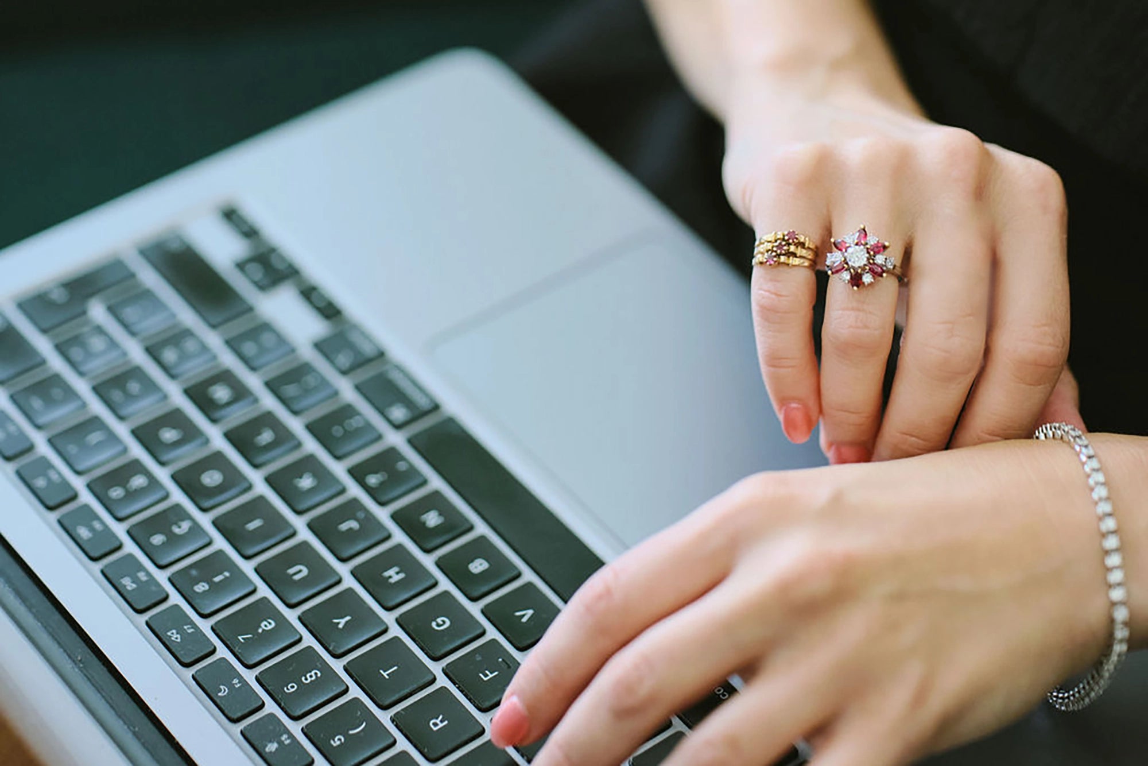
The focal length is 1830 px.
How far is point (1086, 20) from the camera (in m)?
0.526
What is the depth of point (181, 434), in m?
0.498
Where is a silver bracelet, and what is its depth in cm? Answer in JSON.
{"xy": [1112, 574], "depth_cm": 44.2}
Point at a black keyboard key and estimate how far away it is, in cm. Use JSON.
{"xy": [508, 507], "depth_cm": 48.6}
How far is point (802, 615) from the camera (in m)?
0.425
